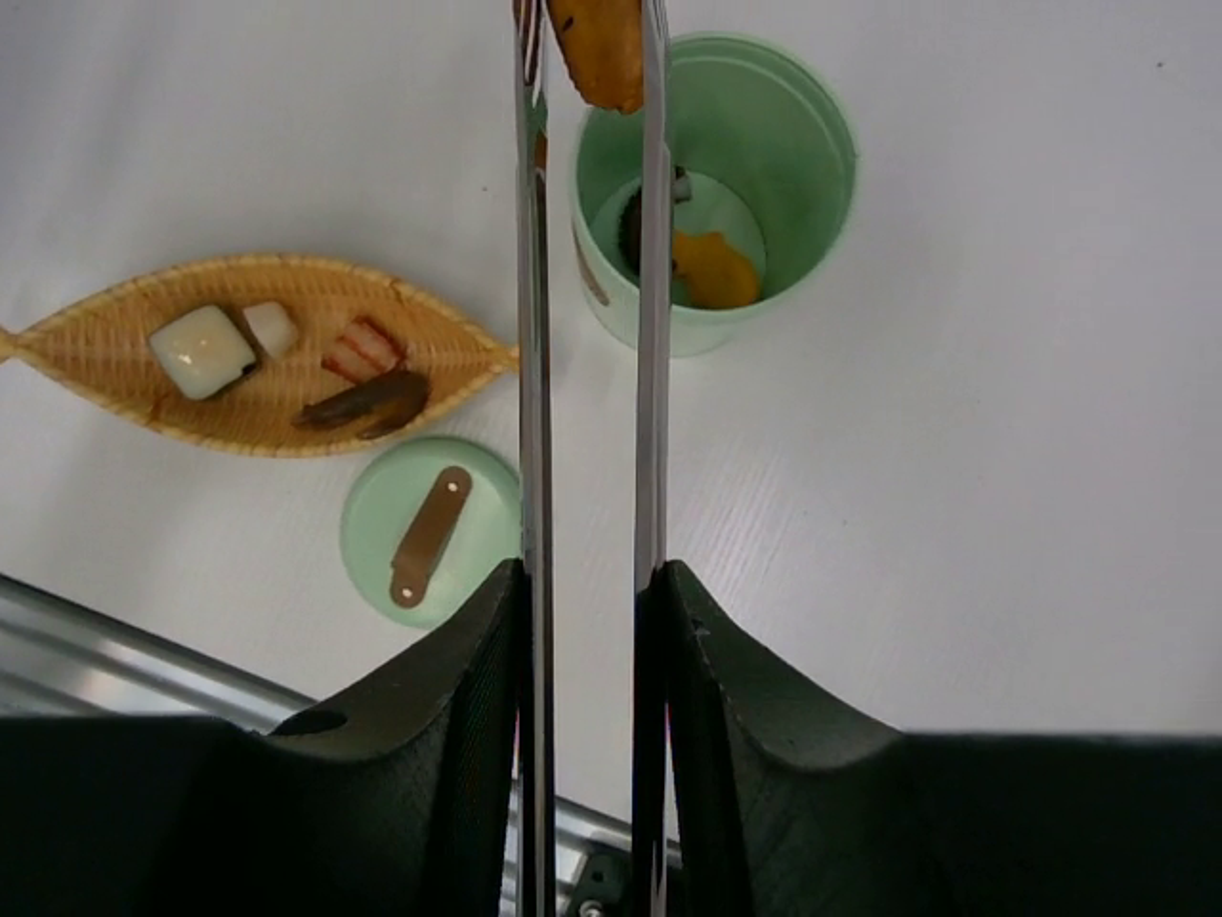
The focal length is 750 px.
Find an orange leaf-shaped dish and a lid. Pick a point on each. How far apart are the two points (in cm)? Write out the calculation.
Orange leaf-shaped dish: at (90, 344), depth: about 39.0 cm
Lid: at (392, 488), depth: about 40.7 cm
Gap across the image: about 17.3 cm
Depth gap = 40.7 - 39.0 = 1.7 cm
Total distance = sqrt(gap across the image^2 + depth gap^2) = sqrt(17.3^2 + 1.7^2) = 17.4 cm
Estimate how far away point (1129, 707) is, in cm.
44.3
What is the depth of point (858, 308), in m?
0.427
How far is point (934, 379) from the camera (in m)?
0.430
